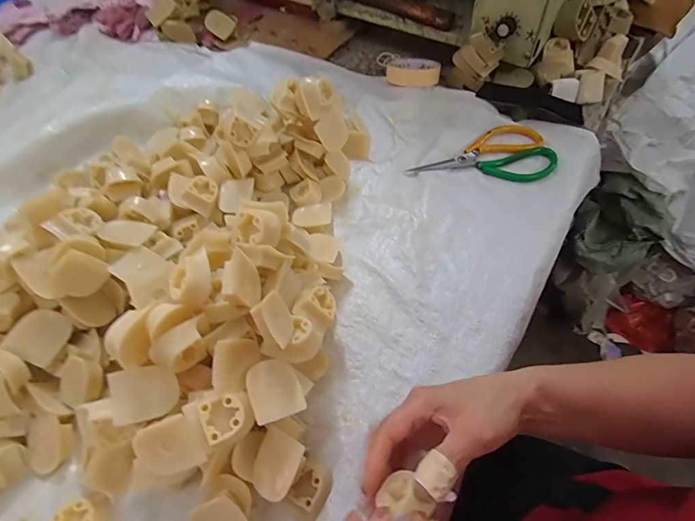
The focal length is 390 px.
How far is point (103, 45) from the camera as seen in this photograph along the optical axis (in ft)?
2.481

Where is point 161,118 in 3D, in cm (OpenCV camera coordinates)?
(-27.3, -21.0, 59.2)

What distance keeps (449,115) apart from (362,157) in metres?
0.147

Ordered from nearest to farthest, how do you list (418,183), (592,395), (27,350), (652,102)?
1. (592,395)
2. (27,350)
3. (418,183)
4. (652,102)

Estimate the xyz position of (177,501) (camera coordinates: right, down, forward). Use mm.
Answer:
(-142, 203, 336)

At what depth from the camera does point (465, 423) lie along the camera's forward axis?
25.9cm

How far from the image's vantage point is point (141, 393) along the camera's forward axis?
0.306 meters

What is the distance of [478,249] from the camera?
453mm

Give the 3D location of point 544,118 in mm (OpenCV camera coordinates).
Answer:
(286, -205, 558)

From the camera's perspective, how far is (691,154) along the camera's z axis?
0.870 metres

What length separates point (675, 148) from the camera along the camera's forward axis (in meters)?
0.913

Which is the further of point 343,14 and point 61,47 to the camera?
point 61,47

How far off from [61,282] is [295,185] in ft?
0.891

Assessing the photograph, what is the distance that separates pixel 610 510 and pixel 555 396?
10.0cm

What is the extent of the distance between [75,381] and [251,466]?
0.195 meters

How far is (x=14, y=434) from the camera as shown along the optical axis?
0.352m

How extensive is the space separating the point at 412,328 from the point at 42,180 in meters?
0.528

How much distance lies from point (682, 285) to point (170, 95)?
1.240 m

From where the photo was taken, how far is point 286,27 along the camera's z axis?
763mm

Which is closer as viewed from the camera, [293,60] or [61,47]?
[293,60]

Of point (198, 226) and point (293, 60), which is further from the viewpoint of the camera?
point (293, 60)

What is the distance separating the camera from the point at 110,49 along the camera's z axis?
0.745 metres

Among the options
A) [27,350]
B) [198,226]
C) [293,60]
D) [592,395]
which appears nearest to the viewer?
[592,395]
